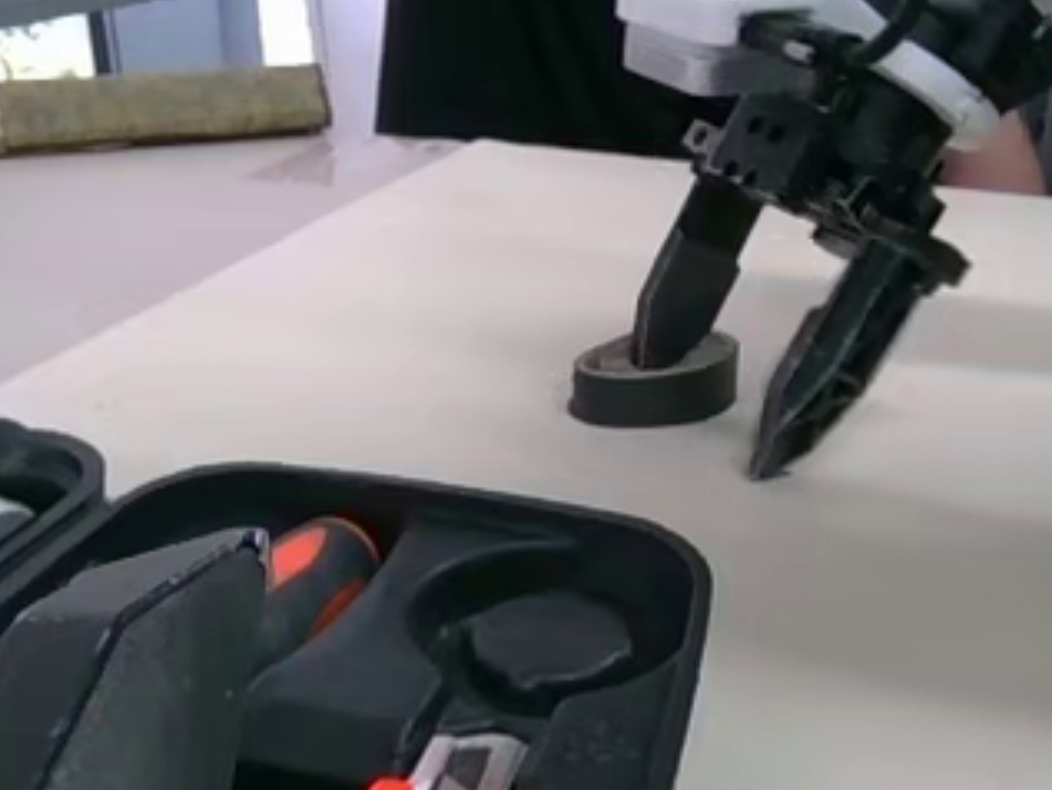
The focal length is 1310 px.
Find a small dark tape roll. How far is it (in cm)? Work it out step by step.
Pixel: (612, 390)
Edge pixels: (574, 384), (733, 378)
Span in the image = √((733 - 574)² + (384 - 378)²) = 159 px
True span ≈ 5.0 cm
Depth = focal length · true span / span in the image = 1310 · 5.0 / 159 = 41.2 cm
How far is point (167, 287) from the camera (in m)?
0.504
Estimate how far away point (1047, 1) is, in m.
0.334
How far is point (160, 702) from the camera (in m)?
0.079
